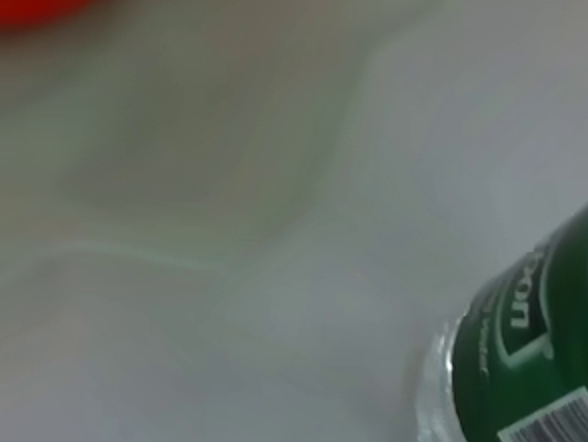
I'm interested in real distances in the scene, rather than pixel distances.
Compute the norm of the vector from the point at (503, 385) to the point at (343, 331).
Somewhere around 2.2 in.

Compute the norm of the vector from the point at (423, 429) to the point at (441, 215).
Somewhere around 2.3 in.

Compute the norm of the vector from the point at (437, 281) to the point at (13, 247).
Somewhere around 3.8 in.

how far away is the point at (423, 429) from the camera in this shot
It's 10.1 in away.

